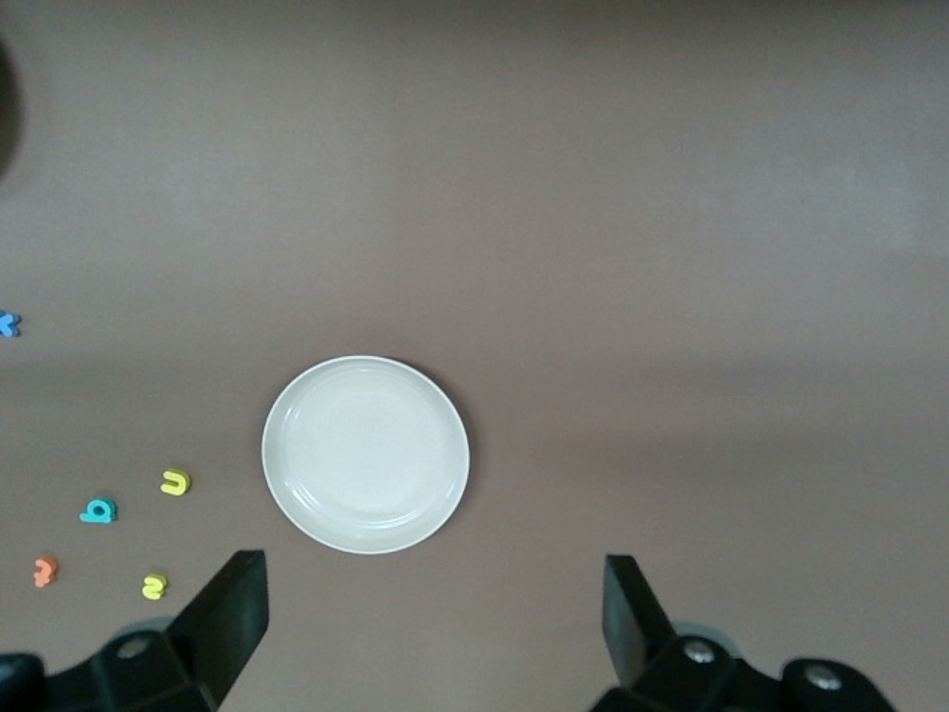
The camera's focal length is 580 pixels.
- distance from fingertips to the beige plate located at (x=368, y=454) (mm): 417
